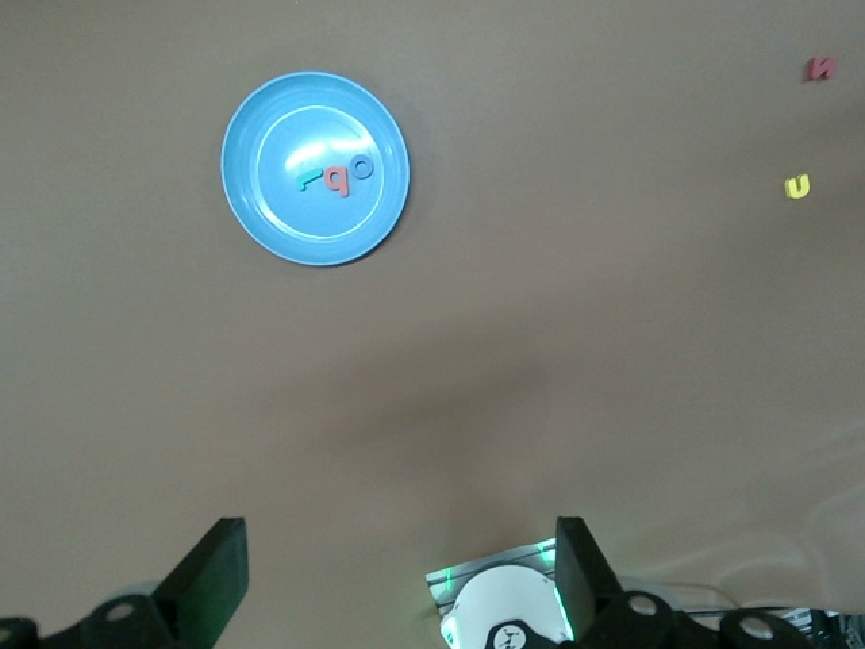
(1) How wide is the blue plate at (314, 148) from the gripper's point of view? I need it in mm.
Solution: approximately 198 mm
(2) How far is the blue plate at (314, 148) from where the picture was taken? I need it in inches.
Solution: approximately 22.3 in
